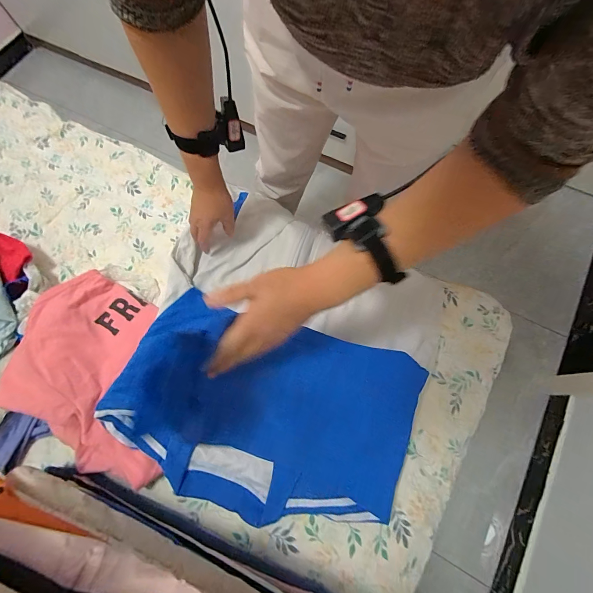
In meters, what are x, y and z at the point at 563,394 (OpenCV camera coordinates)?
(0.839, 0.306, 0.960)

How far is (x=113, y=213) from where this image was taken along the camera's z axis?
687 mm

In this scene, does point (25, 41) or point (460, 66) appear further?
point (25, 41)

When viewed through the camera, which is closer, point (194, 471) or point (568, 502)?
point (194, 471)

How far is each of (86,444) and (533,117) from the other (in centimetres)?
69.1

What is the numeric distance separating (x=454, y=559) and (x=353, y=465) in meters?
0.722

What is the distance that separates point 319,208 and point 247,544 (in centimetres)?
113.2

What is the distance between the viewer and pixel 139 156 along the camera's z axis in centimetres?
74.4

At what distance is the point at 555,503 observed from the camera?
806 millimetres

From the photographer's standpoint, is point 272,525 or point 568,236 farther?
point 568,236

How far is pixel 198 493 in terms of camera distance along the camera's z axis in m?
0.483

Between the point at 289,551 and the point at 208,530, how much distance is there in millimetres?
131

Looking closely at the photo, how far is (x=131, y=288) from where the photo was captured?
0.619m

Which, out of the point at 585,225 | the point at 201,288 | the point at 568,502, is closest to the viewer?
the point at 201,288

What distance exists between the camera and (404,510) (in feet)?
1.583

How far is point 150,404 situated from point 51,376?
170 millimetres

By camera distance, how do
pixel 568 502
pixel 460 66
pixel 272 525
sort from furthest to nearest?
pixel 568 502 → pixel 272 525 → pixel 460 66

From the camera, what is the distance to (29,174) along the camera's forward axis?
0.724 m

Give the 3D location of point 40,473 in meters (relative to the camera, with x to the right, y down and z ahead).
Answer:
(-0.360, 0.249, 0.430)

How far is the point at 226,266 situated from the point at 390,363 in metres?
0.360

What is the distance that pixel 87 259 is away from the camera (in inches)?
25.68

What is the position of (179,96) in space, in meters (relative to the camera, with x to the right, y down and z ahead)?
(-0.144, -0.247, 0.378)

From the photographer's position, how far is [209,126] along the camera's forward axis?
42.7 cm
